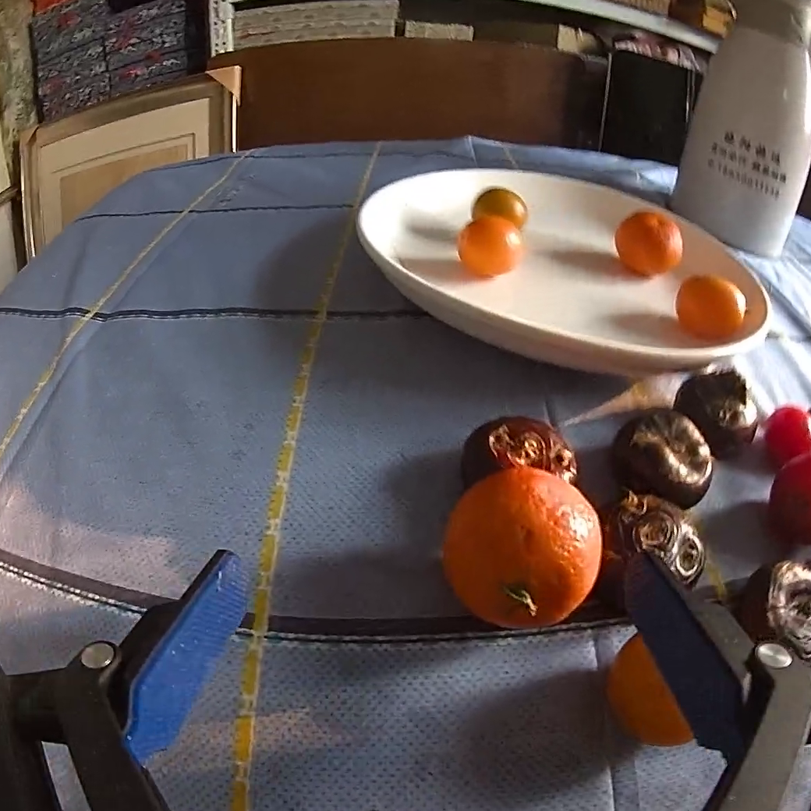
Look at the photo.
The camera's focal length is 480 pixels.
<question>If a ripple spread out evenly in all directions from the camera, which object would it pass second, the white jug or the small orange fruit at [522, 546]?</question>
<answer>the white jug</answer>
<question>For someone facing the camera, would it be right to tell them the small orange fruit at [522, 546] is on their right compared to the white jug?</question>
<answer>yes</answer>
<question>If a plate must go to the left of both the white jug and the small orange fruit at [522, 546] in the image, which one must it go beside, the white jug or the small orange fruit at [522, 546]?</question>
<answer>the small orange fruit</answer>
